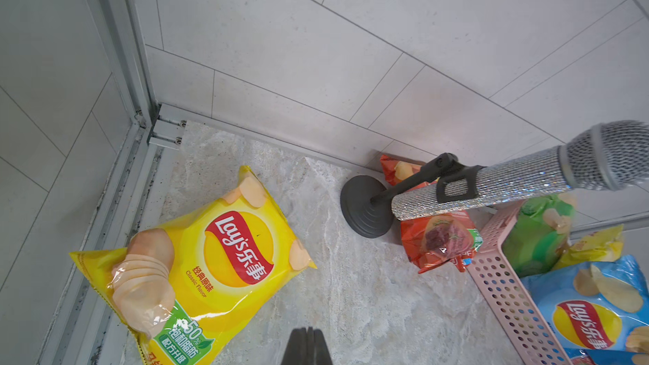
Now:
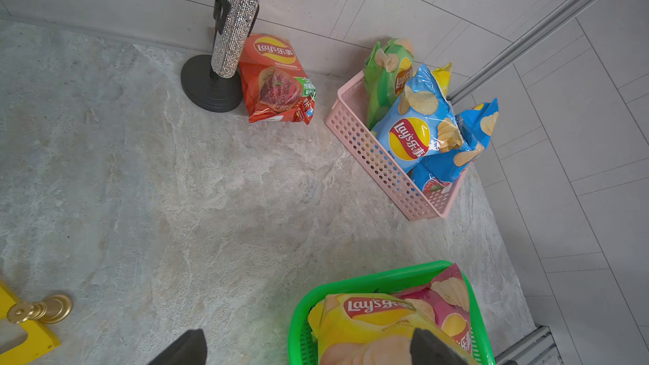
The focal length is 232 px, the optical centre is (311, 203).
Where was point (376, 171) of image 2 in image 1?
[516, 330]
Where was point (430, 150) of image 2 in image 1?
[614, 346]
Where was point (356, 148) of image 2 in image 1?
[496, 298]
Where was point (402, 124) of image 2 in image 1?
[581, 306]
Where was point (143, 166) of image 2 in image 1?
[302, 299]
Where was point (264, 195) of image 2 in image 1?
[406, 348]
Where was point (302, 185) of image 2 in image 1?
[440, 337]
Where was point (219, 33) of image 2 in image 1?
[426, 193]
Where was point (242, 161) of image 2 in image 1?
[387, 300]
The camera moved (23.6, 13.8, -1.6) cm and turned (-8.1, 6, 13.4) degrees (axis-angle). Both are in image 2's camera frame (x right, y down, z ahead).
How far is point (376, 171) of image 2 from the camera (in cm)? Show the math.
In image 1: (516, 330)
Lens distortion: small, but non-square pixels can throw off triangulation
Depth by eye ~ 53.4 cm
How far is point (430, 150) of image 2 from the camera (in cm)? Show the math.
In image 1: (614, 346)
Lens distortion: small, but non-square pixels can throw off triangulation
Depth by eye ~ 44.9 cm
